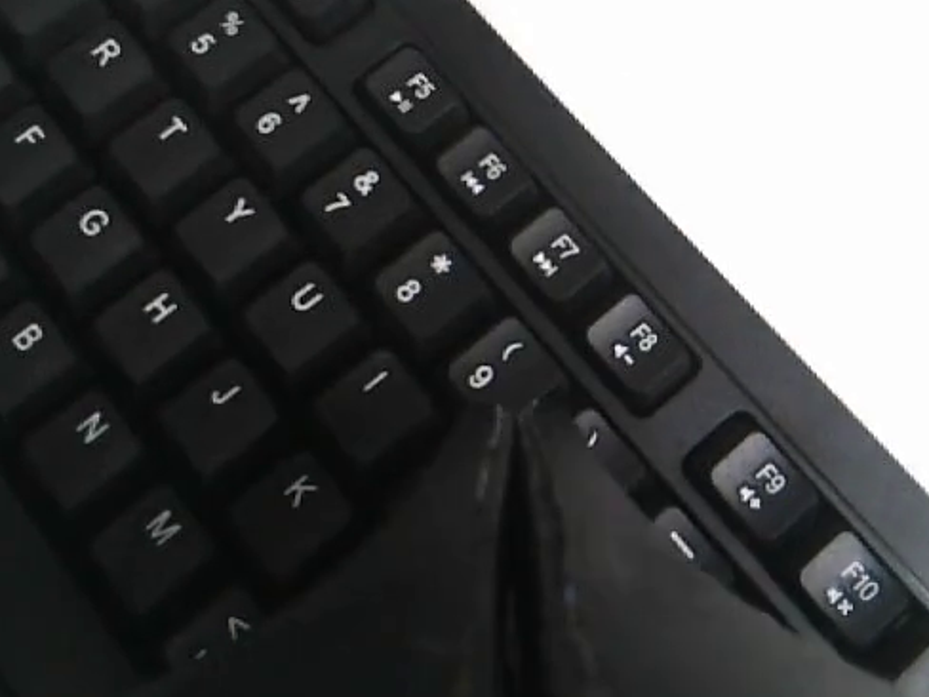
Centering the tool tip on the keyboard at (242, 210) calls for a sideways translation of 0.044 m left.
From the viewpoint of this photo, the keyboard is 0.157 m away.
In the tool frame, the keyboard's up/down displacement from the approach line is 0.026 m up.
